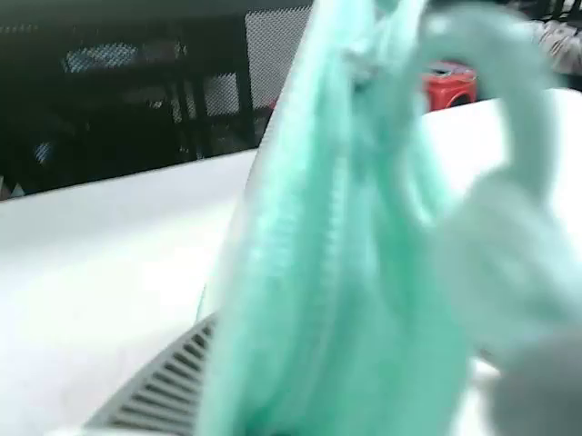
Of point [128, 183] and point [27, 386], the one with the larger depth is point [128, 183].
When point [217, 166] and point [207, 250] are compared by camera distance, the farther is point [217, 166].
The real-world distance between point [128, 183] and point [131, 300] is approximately one hundred fifty-five millimetres.
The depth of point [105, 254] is three hundred forty-nine millimetres.
